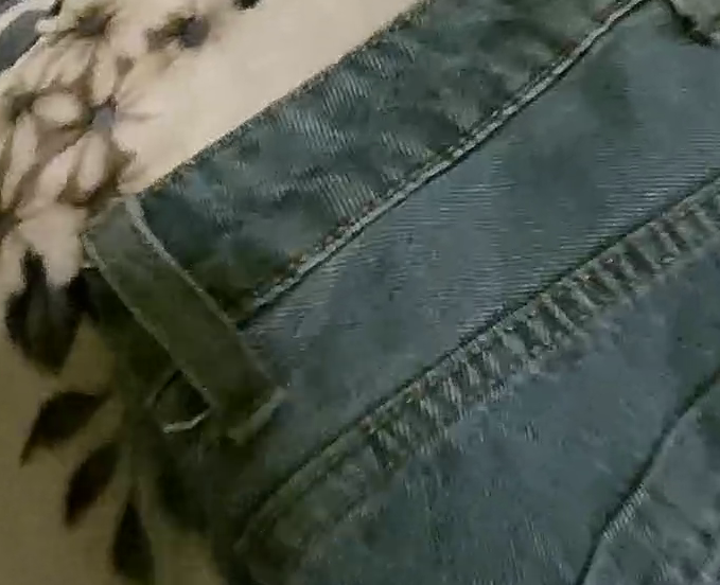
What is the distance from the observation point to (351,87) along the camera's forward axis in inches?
5.81

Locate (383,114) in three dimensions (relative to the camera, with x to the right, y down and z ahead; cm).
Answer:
(0.4, -4.0, 14.4)

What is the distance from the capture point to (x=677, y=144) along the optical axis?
0.143 metres

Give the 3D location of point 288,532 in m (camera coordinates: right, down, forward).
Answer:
(-0.014, 0.042, 0.110)

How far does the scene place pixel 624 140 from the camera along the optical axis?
0.143 meters

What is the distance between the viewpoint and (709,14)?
162mm

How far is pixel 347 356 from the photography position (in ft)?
0.399

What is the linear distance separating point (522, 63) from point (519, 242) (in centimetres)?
5.0

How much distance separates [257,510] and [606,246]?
8.8 cm

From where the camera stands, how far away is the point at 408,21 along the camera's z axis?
0.515 feet

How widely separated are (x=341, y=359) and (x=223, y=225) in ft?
0.128

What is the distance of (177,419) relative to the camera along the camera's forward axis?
0.119 meters

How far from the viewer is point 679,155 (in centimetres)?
14.2

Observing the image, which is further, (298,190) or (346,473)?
(298,190)

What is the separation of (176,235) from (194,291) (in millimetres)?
14

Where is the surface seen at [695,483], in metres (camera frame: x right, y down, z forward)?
(0.066, 0.036, 0.112)

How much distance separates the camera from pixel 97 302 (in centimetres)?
12.8

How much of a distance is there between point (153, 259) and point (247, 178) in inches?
1.01
